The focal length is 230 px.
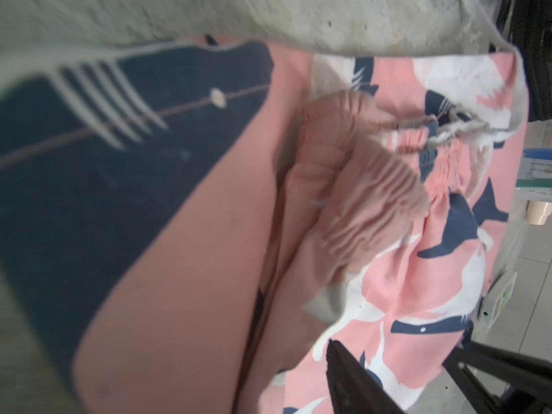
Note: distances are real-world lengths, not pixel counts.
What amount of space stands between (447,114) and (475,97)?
0.044 m

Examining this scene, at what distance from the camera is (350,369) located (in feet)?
0.252

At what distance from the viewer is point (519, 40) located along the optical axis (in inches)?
9.58

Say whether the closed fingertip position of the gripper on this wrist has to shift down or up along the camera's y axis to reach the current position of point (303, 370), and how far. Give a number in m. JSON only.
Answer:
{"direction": "down", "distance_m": 0.027}

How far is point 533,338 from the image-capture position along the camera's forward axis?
1.851ft

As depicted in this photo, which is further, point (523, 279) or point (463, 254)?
point (523, 279)

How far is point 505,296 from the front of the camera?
46.8 centimetres

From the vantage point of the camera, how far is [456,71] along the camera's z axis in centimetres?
16.3

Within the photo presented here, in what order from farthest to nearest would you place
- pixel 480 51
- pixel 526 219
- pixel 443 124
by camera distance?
pixel 526 219
pixel 480 51
pixel 443 124

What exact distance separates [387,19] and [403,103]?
3.9 centimetres

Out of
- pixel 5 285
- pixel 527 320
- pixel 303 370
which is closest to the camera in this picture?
pixel 5 285

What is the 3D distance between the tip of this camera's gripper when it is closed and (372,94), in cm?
12.4

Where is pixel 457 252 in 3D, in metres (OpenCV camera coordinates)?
(0.130, 0.031, 0.175)

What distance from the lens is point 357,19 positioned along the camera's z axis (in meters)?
0.113

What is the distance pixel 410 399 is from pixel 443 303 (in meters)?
0.086

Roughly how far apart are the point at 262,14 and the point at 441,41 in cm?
13.8

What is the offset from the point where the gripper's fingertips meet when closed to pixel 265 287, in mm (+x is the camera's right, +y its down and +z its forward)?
(2, -21, 12)

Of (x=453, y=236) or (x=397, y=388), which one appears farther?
(x=397, y=388)

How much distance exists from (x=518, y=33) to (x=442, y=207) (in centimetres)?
20.8

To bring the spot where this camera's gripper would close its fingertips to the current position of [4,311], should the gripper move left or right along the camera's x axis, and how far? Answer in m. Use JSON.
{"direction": "left", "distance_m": 0.066}

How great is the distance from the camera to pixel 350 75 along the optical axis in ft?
0.365

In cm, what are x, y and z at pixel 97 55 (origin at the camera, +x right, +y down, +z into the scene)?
(-4.8, -3.8, 6.1)

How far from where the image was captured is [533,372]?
0.652 feet

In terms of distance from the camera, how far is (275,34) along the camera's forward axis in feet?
0.289

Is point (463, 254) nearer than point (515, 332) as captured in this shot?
Yes

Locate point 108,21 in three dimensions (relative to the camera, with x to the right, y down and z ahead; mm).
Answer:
(-45, -46, 61)

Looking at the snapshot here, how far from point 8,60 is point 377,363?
0.774 ft
